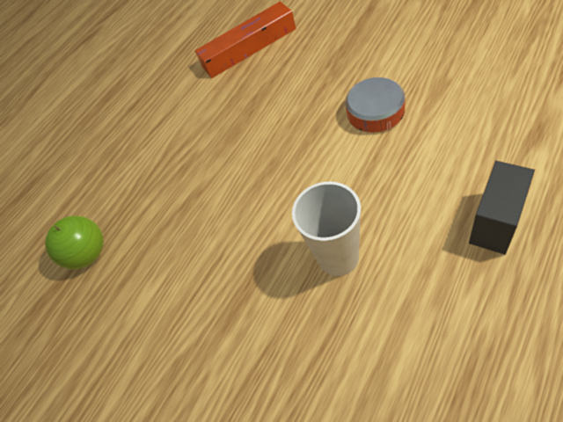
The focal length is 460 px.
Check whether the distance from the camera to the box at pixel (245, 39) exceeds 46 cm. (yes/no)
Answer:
yes
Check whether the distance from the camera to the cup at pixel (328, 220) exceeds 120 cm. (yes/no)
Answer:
no
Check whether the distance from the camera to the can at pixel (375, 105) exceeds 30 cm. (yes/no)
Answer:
yes
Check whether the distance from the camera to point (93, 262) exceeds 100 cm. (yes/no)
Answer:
no
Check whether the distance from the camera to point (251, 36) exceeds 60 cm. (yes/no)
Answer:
yes
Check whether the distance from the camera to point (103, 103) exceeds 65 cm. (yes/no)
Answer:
yes
